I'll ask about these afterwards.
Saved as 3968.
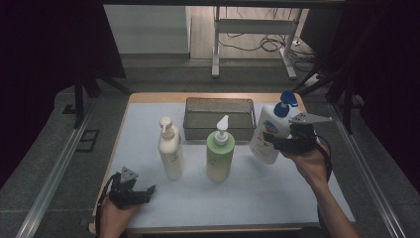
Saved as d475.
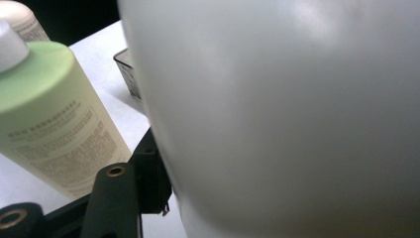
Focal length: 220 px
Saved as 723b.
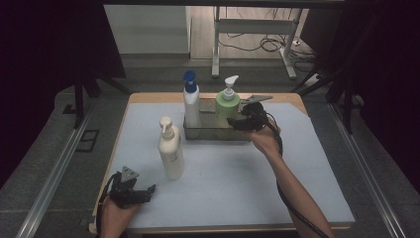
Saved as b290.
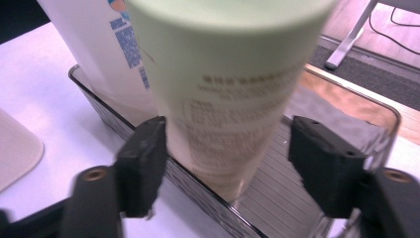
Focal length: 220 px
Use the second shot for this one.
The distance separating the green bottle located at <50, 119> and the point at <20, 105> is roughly two centimetres.
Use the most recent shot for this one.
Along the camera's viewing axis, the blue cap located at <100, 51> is seventeen centimetres out.
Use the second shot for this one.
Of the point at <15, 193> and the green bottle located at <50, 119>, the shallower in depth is the green bottle located at <50, 119>.
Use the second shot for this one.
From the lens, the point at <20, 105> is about twelve centimetres away.
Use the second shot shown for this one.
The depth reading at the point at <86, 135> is seventeen centimetres.
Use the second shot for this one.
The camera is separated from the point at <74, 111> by fifteen centimetres.
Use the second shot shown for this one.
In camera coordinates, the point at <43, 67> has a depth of fourteen centimetres.
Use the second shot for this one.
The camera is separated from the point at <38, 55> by fourteen centimetres.
